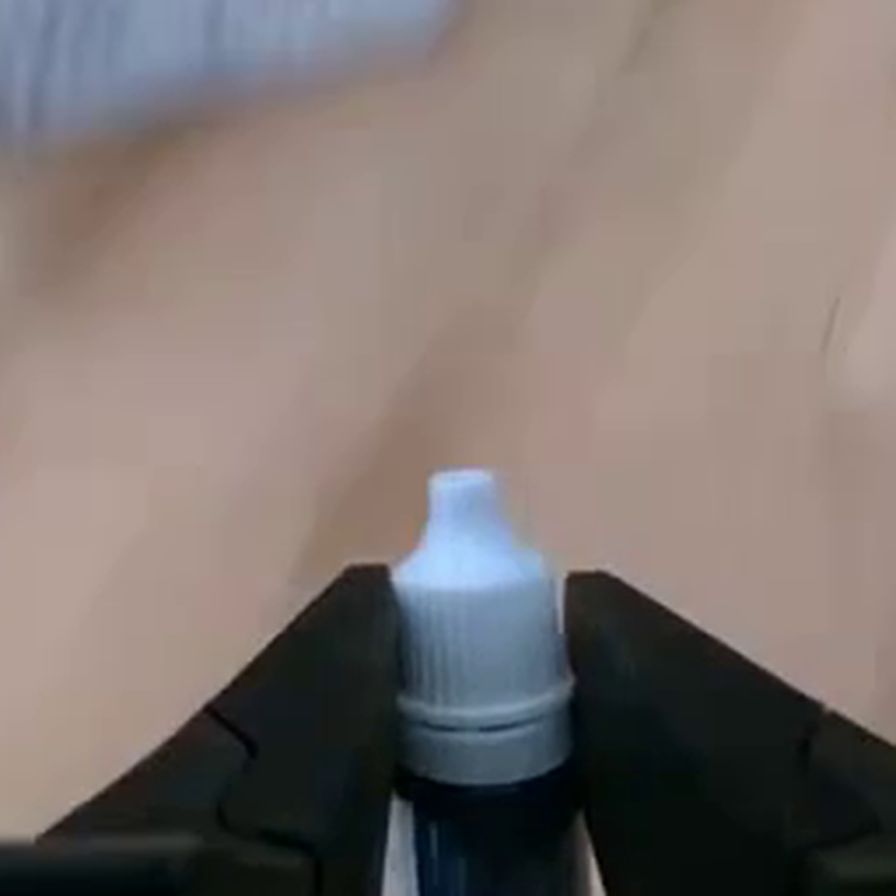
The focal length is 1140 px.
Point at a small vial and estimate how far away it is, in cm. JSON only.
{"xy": [484, 845], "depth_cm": 8.9}
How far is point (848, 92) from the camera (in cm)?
30.5
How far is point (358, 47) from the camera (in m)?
0.342
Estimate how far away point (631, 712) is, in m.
0.082
